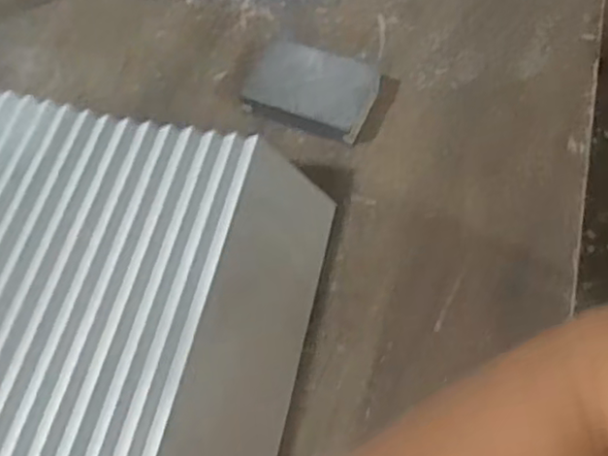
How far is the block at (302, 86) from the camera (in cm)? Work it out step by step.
Edges: (252, 68), (371, 108)
Real size ≈ 10.5 cm
Apparent size = √((371 - 252)² + (108 - 68)²) = 126 px
Focal length ≈ 660 px
Distance = focal length × real size / apparent size = 660 × 10.5 / 126 = 55.0 cm
